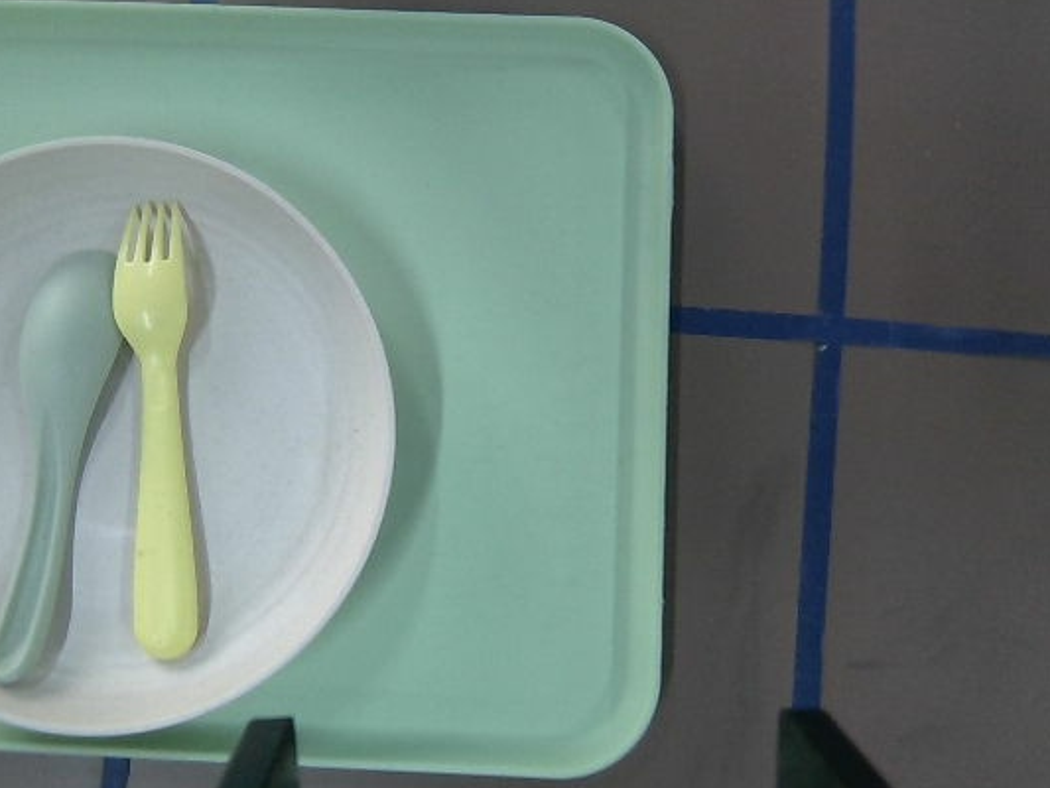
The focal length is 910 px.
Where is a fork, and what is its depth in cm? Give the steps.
Location: (164, 473)
Edges: (151, 201), (165, 662)
Apparent span = √((165 - 151)² + (662 - 201)²) = 461 px
True span ≈ 16.2 cm
Depth = focal length × true span / apparent span = 910 × 16.2 / 461 = 32.0 cm
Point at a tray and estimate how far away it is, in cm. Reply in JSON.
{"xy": [521, 335], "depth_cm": 33.1}
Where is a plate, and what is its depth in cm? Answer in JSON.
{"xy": [294, 394], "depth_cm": 32.5}
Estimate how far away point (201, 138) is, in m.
0.335
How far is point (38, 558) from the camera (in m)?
0.320
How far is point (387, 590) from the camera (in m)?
0.324
